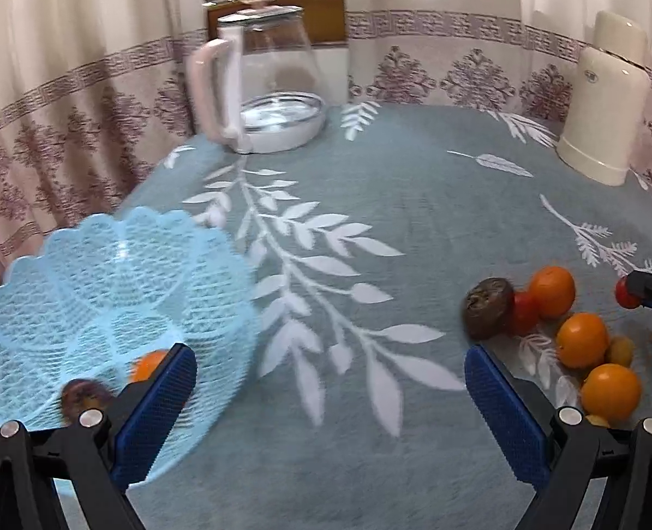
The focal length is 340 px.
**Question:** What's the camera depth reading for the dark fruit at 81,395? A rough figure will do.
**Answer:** 15cm.

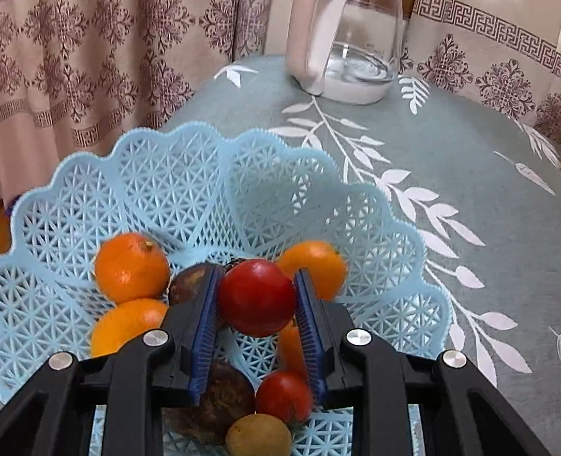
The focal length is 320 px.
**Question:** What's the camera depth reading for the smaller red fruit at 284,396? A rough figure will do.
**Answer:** 12cm.

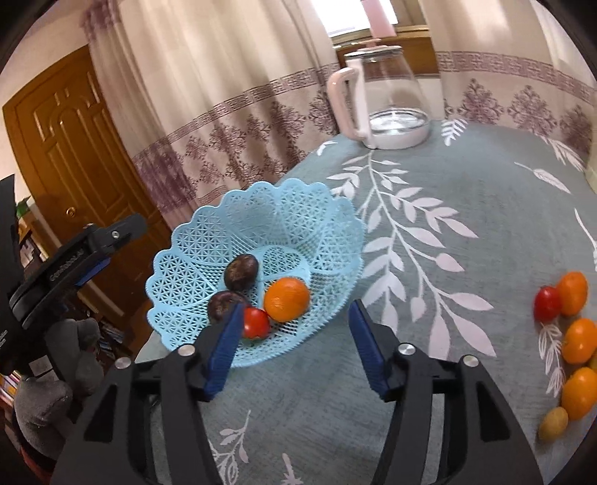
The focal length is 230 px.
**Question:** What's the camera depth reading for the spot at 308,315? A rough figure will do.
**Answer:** 18cm.

